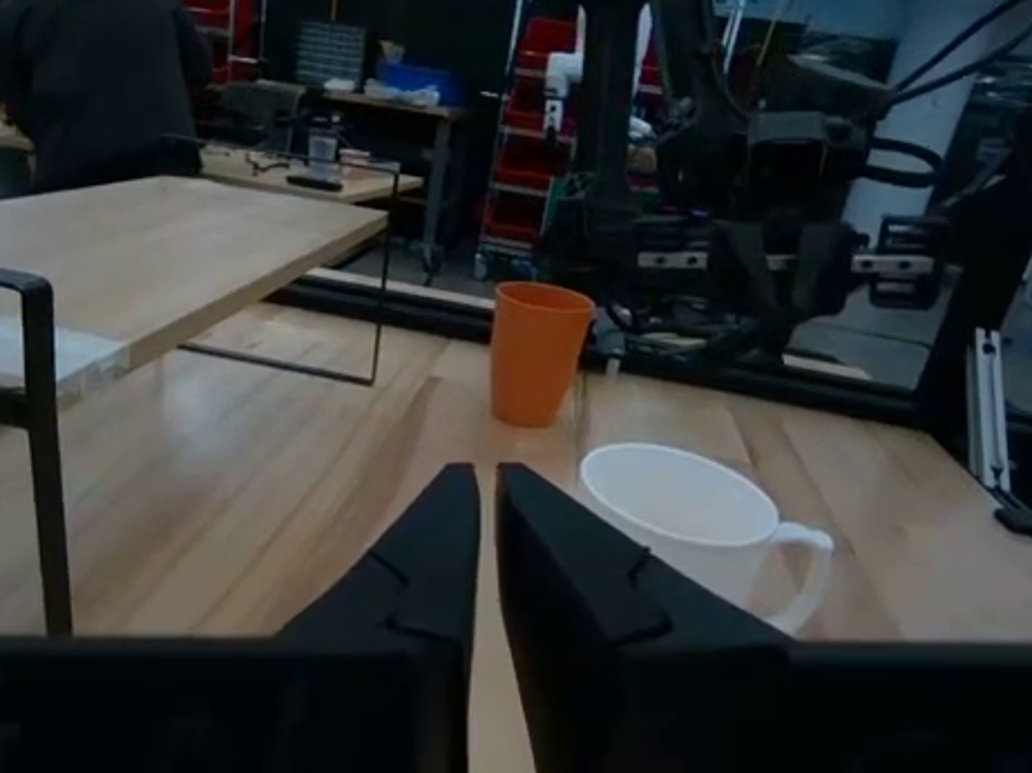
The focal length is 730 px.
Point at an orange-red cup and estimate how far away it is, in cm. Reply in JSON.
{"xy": [543, 313], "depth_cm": 54.3}
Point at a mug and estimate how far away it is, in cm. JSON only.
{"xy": [682, 503], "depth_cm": 33.9}
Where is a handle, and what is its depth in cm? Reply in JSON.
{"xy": [791, 535], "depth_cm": 30.6}
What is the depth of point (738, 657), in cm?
4.3
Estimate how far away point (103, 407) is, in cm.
51.5
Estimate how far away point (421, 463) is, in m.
0.505
